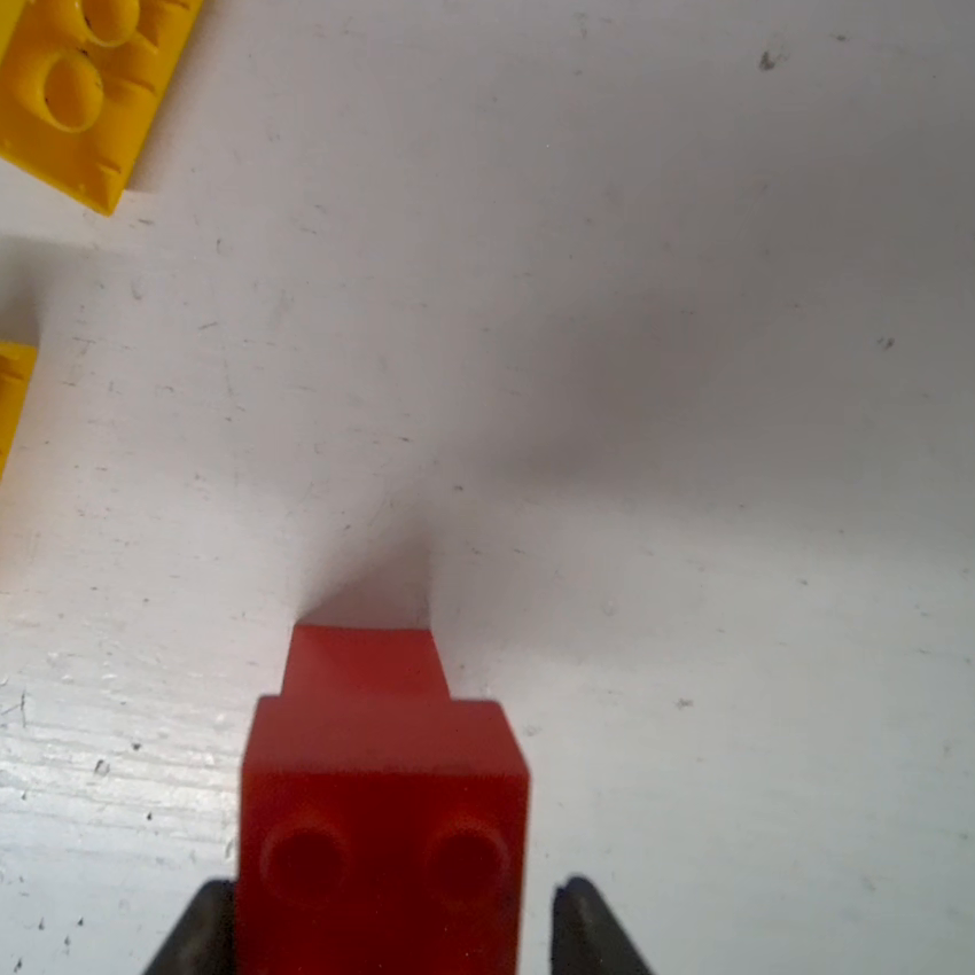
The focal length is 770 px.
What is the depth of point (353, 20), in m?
0.163
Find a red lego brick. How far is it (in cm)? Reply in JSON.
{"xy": [384, 772], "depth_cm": 8.2}
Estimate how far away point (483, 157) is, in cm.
16.8
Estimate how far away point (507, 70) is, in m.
0.166
